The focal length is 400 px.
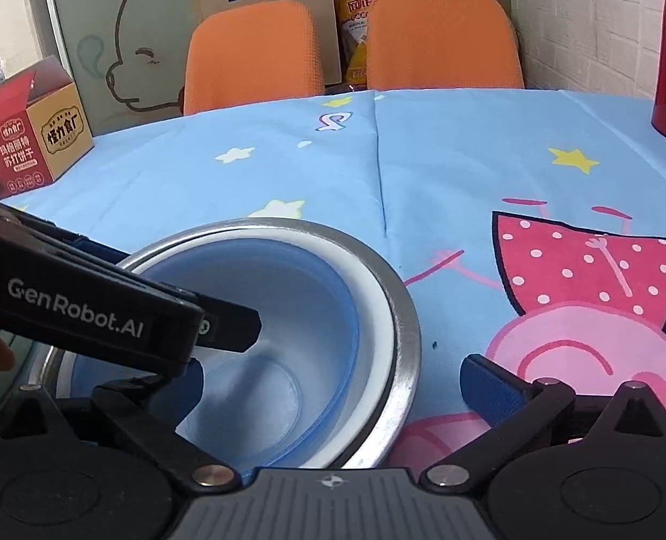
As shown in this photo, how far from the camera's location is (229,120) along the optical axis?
0.47 metres

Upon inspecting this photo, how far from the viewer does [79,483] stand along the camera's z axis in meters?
0.05

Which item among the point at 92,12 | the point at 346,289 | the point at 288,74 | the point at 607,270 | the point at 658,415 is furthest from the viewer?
the point at 92,12

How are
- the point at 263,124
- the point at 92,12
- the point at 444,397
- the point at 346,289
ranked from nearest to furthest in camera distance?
the point at 346,289, the point at 444,397, the point at 263,124, the point at 92,12

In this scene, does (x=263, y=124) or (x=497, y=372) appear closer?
(x=497, y=372)

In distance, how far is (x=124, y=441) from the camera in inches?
2.62

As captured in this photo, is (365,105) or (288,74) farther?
(288,74)

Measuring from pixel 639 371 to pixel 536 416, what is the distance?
0.11 meters

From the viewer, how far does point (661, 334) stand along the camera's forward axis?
0.481 feet

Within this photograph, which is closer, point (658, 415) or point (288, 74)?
point (658, 415)

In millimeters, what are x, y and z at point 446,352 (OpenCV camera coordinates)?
(48, 35, 164)

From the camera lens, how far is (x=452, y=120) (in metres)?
0.38

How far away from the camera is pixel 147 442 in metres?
0.06

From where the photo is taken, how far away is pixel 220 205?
0.974 ft

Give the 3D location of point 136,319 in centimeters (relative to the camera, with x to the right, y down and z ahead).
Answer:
(-4.7, 1.2, 8.7)

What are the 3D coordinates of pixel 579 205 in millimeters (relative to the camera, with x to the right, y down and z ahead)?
(171, -44, 238)

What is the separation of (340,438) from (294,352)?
2.48 inches

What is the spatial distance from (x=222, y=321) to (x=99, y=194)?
0.32 m

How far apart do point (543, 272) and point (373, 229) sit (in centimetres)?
10.4

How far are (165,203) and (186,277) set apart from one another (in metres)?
0.19

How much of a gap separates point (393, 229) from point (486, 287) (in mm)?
71

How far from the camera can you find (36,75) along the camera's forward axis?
38.0 centimetres

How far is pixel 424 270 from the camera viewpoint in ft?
0.68
